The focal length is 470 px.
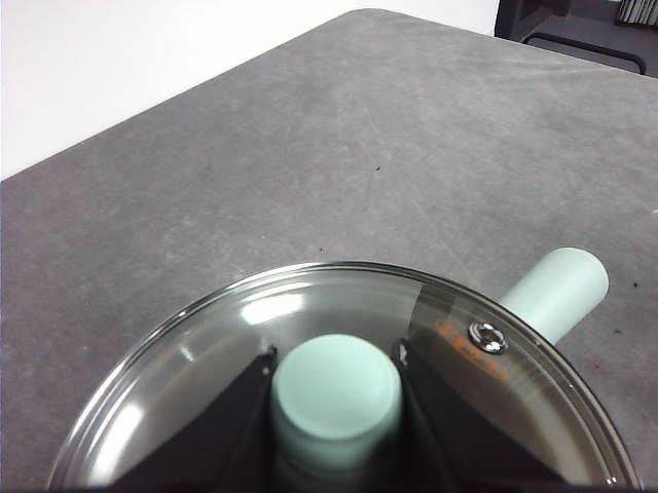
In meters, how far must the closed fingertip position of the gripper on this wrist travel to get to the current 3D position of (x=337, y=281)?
0.057

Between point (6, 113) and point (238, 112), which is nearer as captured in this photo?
point (6, 113)

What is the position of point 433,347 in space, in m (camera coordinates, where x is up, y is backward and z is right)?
(-0.035, -0.163, 0.034)

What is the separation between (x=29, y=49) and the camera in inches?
17.43

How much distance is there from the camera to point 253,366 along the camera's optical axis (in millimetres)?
111

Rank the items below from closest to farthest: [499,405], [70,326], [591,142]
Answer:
[499,405], [70,326], [591,142]

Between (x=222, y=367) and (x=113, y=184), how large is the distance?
372 mm

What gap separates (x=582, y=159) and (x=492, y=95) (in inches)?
6.02

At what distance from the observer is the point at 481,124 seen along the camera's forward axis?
536mm

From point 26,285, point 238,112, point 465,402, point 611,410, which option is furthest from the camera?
point 238,112

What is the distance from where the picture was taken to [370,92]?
591 millimetres

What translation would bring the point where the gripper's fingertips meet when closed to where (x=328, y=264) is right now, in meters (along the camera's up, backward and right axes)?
(0.023, -0.057, -0.004)

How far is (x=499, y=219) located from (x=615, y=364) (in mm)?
153

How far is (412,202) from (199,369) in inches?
12.51

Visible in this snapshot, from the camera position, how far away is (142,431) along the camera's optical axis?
0.471 feet

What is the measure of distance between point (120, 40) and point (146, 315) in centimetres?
33.4

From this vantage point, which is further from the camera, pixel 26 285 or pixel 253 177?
pixel 253 177

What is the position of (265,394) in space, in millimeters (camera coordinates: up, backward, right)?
(-32, -102, -15)

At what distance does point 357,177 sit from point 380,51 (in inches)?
11.84

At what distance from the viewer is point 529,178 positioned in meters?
0.463

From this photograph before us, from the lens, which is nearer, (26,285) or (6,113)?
(26,285)

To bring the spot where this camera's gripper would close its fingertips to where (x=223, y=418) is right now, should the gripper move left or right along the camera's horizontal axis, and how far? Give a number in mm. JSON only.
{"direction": "left", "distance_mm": 22}

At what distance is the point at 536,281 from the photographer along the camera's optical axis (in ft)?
0.700

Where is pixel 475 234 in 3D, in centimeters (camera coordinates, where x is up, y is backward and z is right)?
(1.1, -40.8, 12.1)

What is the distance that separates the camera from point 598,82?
601 mm

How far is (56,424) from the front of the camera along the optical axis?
29.0 centimetres

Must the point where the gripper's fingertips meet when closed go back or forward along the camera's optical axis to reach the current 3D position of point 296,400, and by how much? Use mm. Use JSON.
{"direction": "back", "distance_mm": 23}
